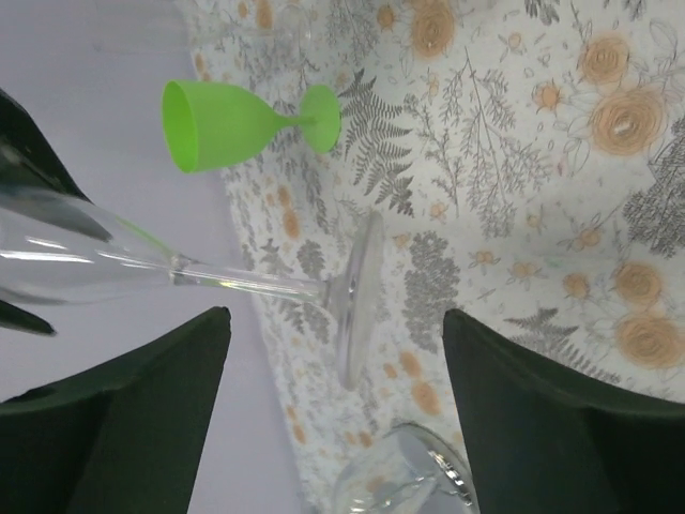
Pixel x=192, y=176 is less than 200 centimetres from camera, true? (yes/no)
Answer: yes
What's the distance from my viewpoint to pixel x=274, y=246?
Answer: 63.8 centimetres
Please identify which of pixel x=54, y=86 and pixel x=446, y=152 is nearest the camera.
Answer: pixel x=446, y=152
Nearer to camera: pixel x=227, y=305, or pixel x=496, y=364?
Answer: pixel x=496, y=364
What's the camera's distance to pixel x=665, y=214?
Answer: 25.7 centimetres
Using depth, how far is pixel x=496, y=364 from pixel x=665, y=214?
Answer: 23.3 centimetres
